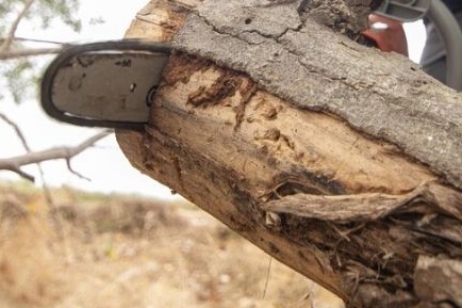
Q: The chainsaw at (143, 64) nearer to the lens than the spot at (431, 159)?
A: No
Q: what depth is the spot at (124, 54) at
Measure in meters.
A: About 0.768 meters
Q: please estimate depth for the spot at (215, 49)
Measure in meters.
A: About 0.776 meters
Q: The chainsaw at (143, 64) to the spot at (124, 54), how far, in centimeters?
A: About 3.1 centimeters
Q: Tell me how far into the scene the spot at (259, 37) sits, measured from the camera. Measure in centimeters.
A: About 77.3 centimeters
